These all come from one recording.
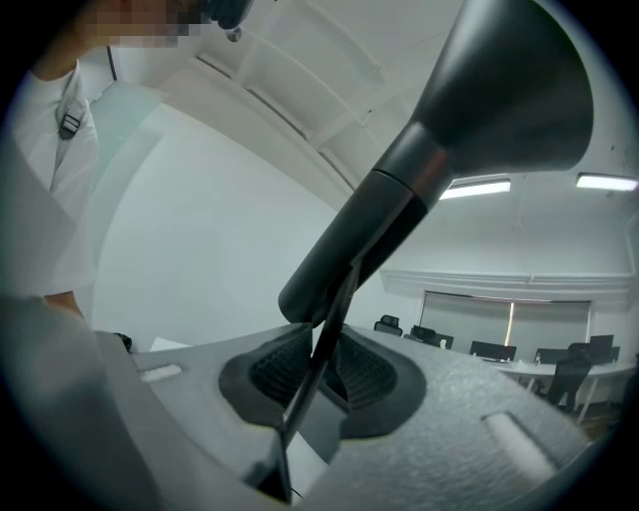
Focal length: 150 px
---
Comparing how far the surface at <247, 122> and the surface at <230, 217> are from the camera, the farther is the surface at <247, 122>.
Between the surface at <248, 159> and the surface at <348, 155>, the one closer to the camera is the surface at <248, 159>.
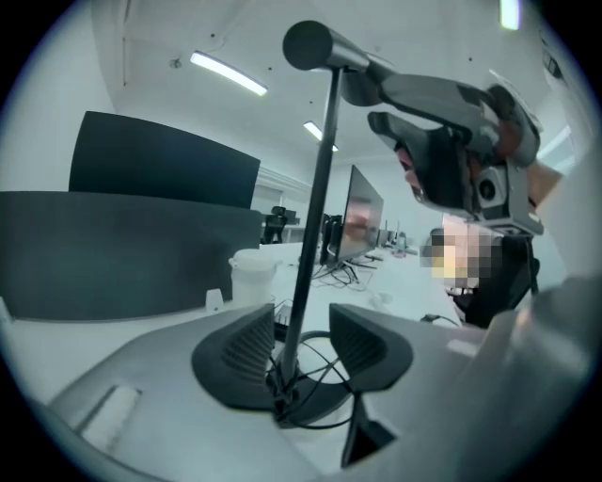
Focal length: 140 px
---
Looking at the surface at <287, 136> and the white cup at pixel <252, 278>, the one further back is the surface at <287, 136>.
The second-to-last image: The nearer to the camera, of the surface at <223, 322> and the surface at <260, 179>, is the surface at <223, 322>.
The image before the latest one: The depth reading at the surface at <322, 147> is 2.30 meters.
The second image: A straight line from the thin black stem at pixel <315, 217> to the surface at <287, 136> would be 4.52 meters long.
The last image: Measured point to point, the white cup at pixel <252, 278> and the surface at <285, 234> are 3.93 meters apart.
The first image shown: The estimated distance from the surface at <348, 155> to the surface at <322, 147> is 0.48 meters.
